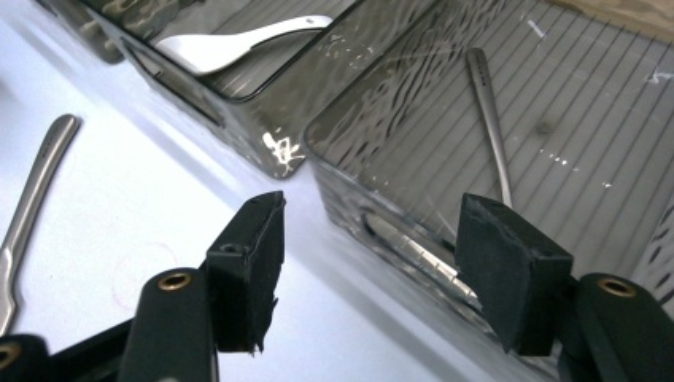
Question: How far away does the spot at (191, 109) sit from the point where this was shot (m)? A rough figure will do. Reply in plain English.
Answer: Depth: 0.22 m.

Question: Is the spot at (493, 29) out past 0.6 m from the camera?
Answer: Nope.

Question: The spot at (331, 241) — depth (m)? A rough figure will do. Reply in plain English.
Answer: I'd estimate 0.20 m.

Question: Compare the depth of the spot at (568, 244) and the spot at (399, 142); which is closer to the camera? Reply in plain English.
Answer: Going with the spot at (568, 244).

